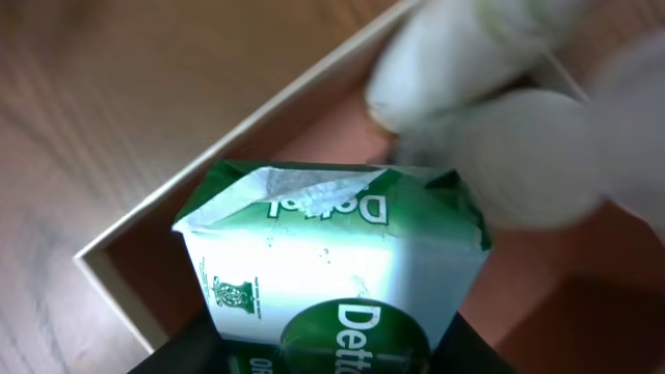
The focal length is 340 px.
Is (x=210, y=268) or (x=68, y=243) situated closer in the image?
(x=210, y=268)

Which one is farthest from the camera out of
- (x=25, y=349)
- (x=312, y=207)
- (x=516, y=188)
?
(x=25, y=349)

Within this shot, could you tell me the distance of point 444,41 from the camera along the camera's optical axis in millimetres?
133

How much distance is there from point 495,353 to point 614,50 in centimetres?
28.7

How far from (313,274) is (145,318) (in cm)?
10.7

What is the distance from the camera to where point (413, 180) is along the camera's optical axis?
6.7 cm

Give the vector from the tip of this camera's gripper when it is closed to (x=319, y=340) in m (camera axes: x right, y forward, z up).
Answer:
(-0.002, -0.027, 0.004)

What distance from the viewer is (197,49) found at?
21.4cm

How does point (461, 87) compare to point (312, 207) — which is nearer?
point (312, 207)

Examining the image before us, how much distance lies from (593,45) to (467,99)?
7.05 inches

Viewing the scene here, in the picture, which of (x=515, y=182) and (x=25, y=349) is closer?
(x=515, y=182)

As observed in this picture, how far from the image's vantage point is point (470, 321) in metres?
0.221

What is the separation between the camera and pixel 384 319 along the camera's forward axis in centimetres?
6.3

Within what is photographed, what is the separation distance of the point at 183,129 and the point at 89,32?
0.084m

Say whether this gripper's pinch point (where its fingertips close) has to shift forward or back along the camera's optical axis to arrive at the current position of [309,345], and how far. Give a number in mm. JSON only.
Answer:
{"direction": "back", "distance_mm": 26}

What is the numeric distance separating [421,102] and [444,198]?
0.098 meters

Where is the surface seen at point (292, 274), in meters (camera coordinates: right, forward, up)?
(-0.007, 0.060, -0.016)

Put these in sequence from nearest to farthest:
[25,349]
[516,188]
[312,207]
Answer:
[312,207] < [516,188] < [25,349]

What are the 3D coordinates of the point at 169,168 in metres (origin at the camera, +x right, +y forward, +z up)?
(-0.099, 0.208, 0.010)

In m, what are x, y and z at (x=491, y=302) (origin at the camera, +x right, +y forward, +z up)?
(0.108, 0.223, -0.078)

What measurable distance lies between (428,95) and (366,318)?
0.112 m

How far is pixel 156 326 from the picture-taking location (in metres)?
0.135

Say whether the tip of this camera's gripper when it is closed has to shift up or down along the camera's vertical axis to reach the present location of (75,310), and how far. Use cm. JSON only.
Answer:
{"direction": "down", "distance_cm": 3.9}

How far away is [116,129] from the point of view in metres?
0.206

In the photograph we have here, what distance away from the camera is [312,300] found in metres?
0.062

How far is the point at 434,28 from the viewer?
0.132 metres

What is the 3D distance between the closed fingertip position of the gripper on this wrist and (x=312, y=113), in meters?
0.122
